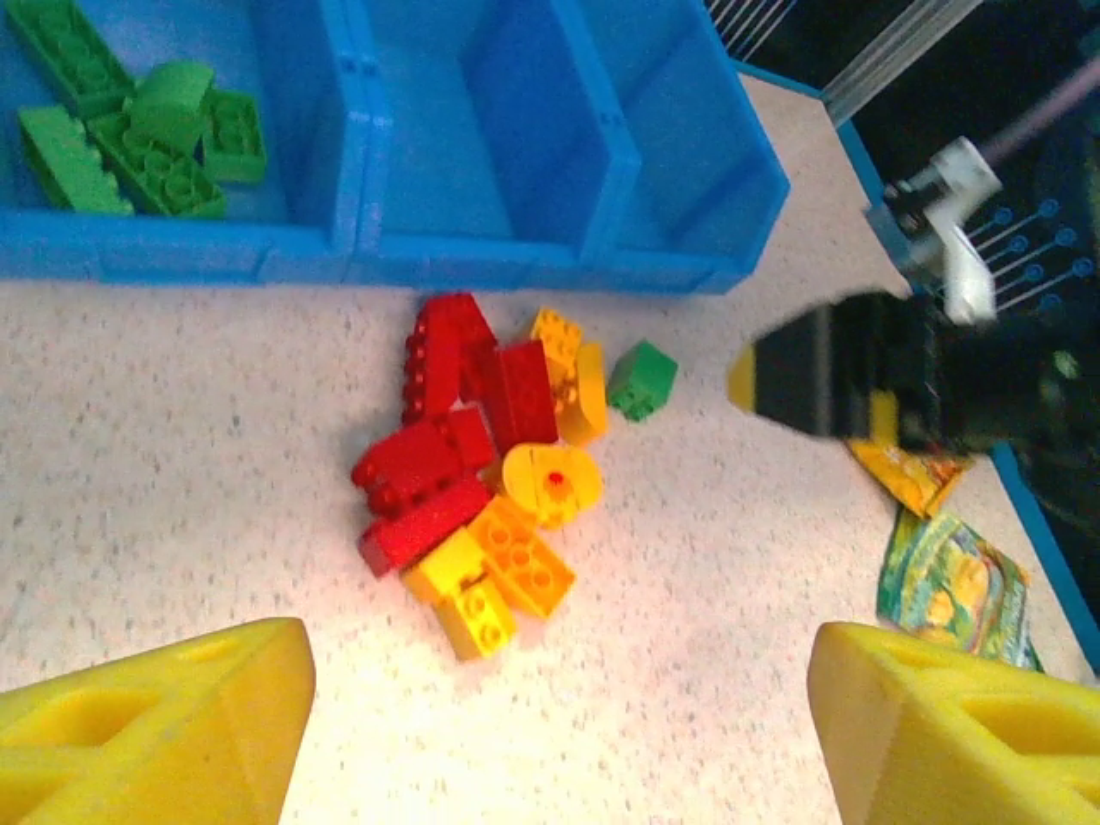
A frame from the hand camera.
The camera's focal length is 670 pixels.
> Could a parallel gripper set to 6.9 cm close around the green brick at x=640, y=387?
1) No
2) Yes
2
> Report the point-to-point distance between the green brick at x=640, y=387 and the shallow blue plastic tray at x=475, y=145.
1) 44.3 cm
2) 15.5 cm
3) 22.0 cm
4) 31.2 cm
3
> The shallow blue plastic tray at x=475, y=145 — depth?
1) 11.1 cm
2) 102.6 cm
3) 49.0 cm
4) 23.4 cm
3
